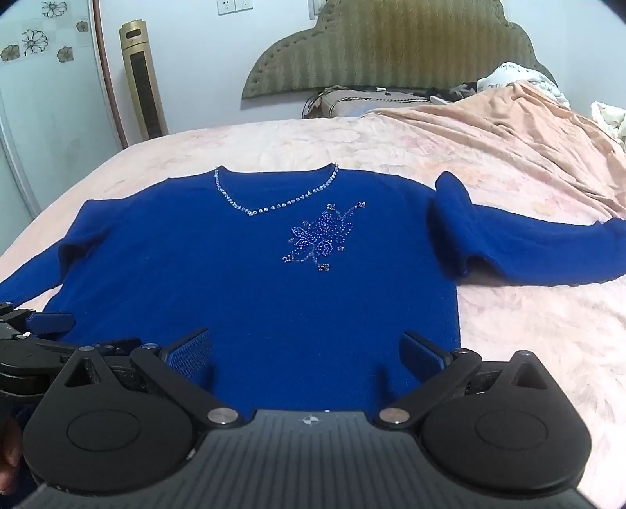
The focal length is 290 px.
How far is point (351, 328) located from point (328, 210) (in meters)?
0.158

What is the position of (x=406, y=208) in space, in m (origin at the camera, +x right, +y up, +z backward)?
(0.106, 0.059, -0.310)

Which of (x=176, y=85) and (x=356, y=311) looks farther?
(x=176, y=85)

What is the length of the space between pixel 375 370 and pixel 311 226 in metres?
0.167

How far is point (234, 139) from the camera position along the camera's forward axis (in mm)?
579

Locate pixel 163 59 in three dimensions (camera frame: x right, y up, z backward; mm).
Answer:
(-743, 1016, -1059)

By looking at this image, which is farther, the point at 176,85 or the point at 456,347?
the point at 176,85

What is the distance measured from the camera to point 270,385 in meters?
0.168

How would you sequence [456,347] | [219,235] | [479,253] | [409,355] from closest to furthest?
[409,355] → [456,347] → [479,253] → [219,235]

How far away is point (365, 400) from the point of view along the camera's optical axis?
15.6 cm

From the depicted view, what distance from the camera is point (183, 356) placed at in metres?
0.100

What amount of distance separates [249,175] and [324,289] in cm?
25.8

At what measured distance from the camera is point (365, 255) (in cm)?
25.6

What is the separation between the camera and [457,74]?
1.202 m

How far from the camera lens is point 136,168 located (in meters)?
0.532

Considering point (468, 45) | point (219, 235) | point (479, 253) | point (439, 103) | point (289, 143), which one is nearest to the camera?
point (479, 253)

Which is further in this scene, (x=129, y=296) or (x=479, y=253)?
(x=129, y=296)

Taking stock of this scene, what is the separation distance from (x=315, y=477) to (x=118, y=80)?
1760 millimetres

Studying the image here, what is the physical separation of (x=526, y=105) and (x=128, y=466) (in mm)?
831

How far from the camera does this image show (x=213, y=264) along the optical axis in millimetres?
260

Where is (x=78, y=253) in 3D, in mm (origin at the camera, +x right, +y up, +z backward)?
(-284, 10, -273)

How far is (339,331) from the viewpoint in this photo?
0.197 metres

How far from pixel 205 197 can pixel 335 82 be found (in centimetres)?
120.5
